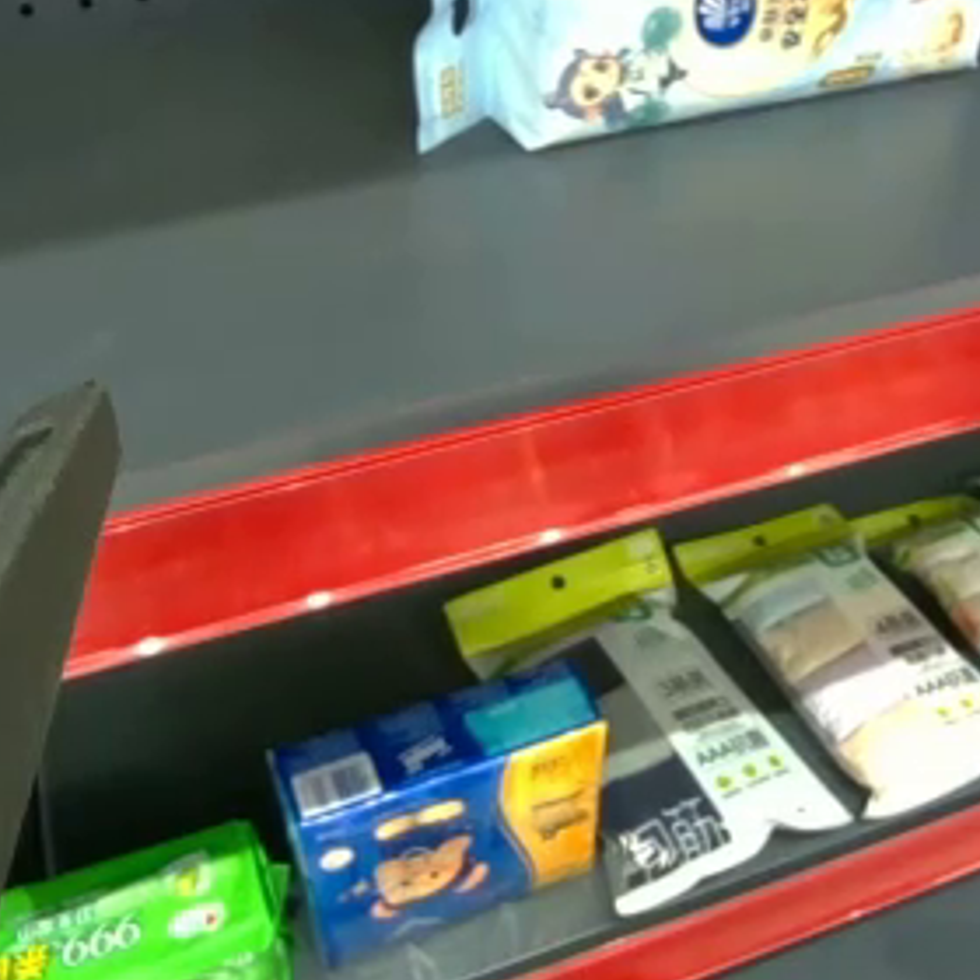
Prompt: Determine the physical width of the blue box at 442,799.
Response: Roughly 157 millimeters.

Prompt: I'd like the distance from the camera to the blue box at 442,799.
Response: I'd estimate 552 millimeters.

